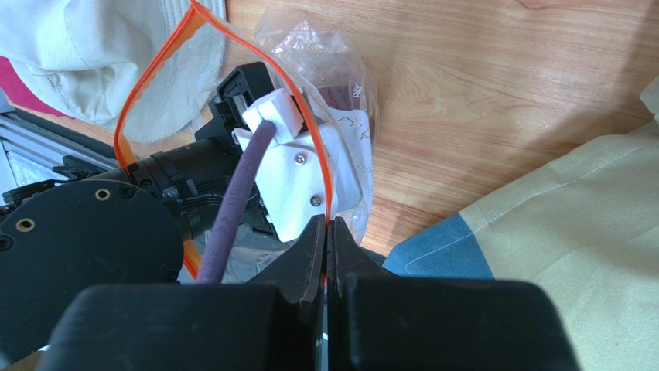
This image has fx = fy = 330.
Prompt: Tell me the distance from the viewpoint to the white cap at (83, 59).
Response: Measured from the camera, the white cap at (83, 59) is 28.9 cm away.

